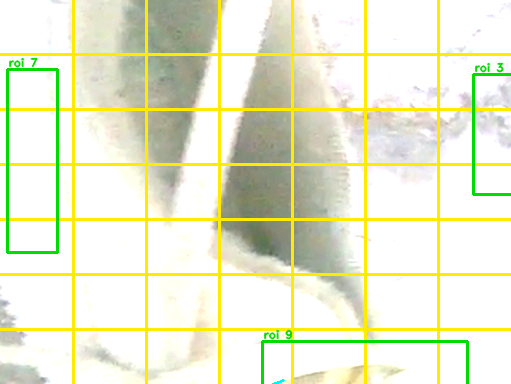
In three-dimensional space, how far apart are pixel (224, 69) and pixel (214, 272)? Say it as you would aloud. four centimetres
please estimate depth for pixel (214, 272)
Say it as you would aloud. twelve centimetres
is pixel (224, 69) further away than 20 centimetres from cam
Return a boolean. false
